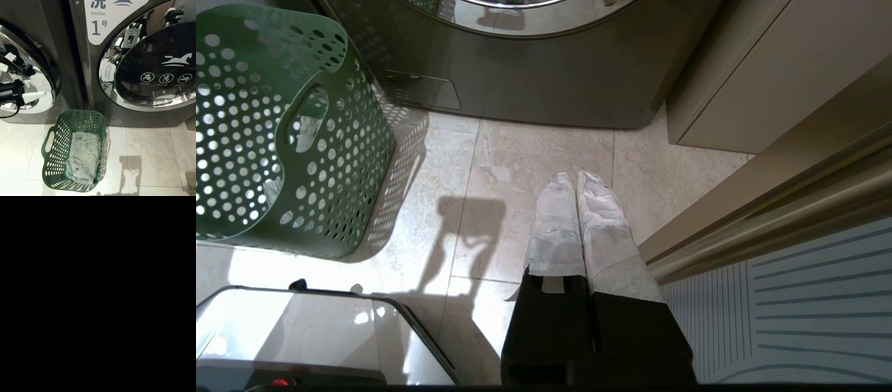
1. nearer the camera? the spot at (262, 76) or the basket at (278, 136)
basket at (278, 136)
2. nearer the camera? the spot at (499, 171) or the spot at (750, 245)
spot at (750, 245)
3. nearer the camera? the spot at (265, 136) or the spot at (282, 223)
spot at (282, 223)
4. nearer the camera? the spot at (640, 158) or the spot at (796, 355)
spot at (796, 355)
